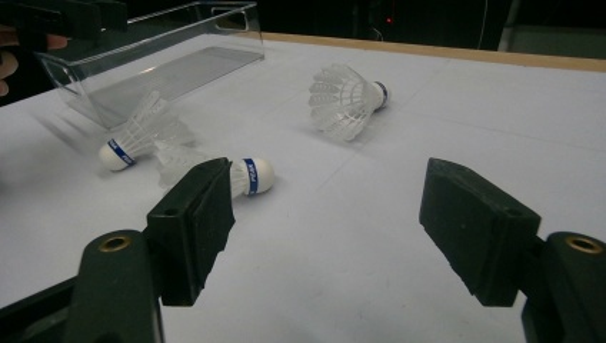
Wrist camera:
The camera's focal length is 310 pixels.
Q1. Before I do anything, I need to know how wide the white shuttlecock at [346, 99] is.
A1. 6.0 cm

